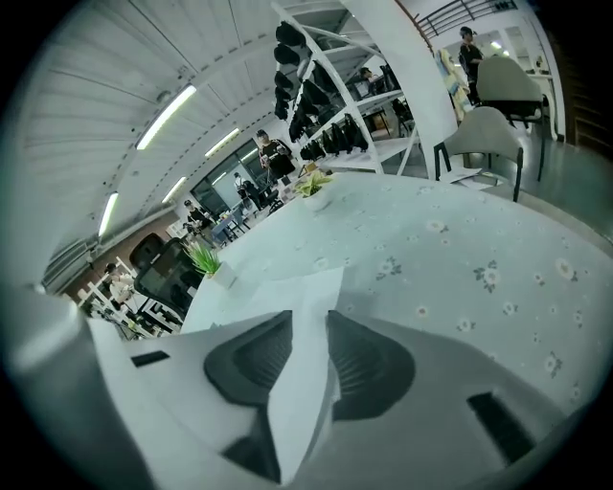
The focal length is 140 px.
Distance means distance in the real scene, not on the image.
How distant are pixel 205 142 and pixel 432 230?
210.56 inches

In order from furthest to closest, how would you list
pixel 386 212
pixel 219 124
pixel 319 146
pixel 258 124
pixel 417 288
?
pixel 258 124, pixel 219 124, pixel 319 146, pixel 386 212, pixel 417 288

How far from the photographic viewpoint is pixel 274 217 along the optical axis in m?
0.495

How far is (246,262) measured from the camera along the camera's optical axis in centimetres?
33.3

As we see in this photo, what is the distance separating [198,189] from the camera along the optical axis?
4.367 meters

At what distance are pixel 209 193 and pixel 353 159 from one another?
17.561 feet

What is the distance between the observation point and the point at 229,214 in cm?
298.5

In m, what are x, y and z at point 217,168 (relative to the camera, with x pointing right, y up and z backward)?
(-3.244, 2.593, -4.336)

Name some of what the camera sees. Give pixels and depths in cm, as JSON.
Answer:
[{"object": "paper", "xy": [276, 291], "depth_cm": 19.6}]

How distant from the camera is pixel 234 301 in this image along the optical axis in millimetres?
236

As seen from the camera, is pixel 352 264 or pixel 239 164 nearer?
pixel 352 264

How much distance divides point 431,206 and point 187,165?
19.520ft

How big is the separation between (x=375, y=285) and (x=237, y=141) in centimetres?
597.5

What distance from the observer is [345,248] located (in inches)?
7.57

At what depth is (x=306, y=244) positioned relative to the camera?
0.829ft

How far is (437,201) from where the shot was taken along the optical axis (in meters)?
0.155

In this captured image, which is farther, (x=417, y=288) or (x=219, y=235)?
(x=219, y=235)

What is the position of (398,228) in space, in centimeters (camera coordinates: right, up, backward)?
(11.5, 1.6, -16.5)
